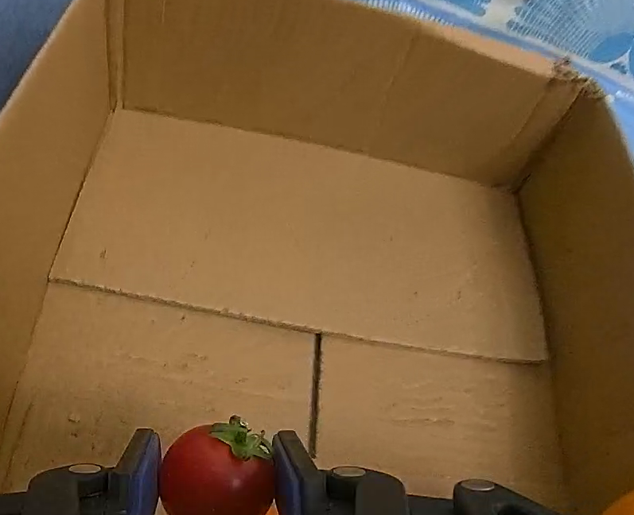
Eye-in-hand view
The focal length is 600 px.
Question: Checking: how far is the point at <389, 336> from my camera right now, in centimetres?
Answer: 29.5 centimetres.

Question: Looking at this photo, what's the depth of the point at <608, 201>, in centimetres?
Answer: 28.3 centimetres.

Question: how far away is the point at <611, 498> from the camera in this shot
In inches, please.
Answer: 9.0 inches.

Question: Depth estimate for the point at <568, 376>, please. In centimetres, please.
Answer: 28.8 centimetres.

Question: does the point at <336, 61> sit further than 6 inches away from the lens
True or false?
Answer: True.

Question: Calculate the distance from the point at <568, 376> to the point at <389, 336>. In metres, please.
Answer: 0.100 metres.

